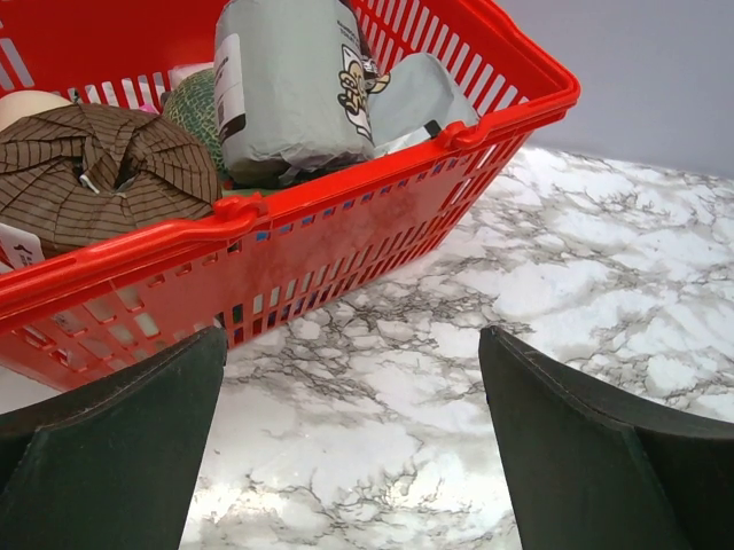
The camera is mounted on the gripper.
Question: Depth estimate for the folded brown cloth at pixel <103, 165>, please.
(1) 14 cm
(2) 24 cm
Answer: (2) 24 cm

Question: Q: distance between the spot at pixel <49, 348> and the folded brown cloth at pixel <103, 165>?
(1) 5 cm
(2) 3 cm
(3) 1 cm
(4) 10 cm
Answer: (4) 10 cm

Question: So how far away from us is the spot at pixel <80, 181> in this picture?
(1) 16 cm
(2) 23 cm
Answer: (2) 23 cm

Question: Which one is more distant from the lens: the spot at pixel <49, 348> or the spot at pixel <189, 236>?
(1) the spot at pixel <49, 348>
(2) the spot at pixel <189, 236>
Answer: (1) the spot at pixel <49, 348>

Question: Depth check: which is nearer the camera, the spot at pixel <107, 527> or the spot at pixel <655, 340>?
(1) the spot at pixel <655, 340>
(2) the spot at pixel <107, 527>
Answer: (2) the spot at pixel <107, 527>

Question: What's the z-distance of the spot at pixel <493, 130> from the camera?
(1) 30 cm
(2) 43 cm
Answer: (1) 30 cm

Question: please estimate depth for the spot at pixel <467, 306>
(1) 25 cm
(2) 221 cm
(3) 51 cm
(4) 107 cm
Answer: (3) 51 cm

